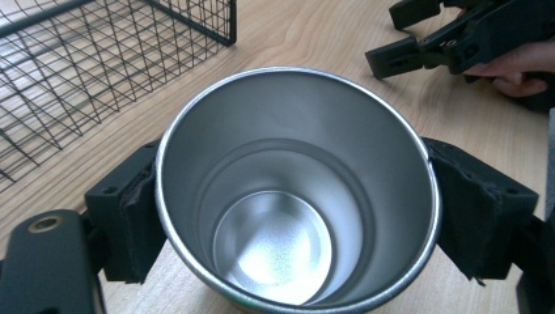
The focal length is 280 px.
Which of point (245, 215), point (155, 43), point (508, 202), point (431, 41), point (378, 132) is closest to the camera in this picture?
point (508, 202)

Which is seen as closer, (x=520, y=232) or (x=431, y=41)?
(x=520, y=232)

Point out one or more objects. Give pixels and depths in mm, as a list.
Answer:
- shiny steel cup [295, 190]: 132 mm

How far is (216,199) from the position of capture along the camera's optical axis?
113 millimetres

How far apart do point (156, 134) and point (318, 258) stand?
13.1 centimetres

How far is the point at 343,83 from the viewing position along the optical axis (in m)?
0.09

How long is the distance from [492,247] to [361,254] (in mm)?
42

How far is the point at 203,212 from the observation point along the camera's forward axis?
0.10 metres

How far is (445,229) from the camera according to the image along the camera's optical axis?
8.0 centimetres

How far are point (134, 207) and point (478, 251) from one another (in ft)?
0.28

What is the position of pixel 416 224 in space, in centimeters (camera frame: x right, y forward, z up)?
(3.9, 7.8, -1.9)

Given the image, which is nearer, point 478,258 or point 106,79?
point 478,258

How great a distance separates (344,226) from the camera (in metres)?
0.12

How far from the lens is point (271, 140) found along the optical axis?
0.11 metres

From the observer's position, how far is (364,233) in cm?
10.4

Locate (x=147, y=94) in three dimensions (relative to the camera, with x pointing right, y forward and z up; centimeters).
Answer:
(-9.3, 20.3, 4.4)

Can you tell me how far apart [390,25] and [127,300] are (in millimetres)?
314

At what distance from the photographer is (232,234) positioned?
0.398 feet
